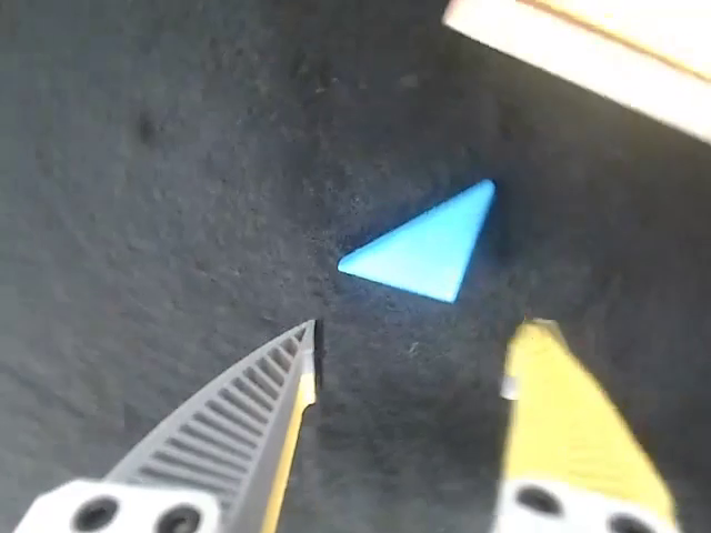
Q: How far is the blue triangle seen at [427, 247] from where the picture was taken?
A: ~14.1 cm.
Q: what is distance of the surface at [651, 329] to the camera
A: ~14.0 cm.
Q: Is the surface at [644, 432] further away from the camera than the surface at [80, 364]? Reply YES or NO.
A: NO.
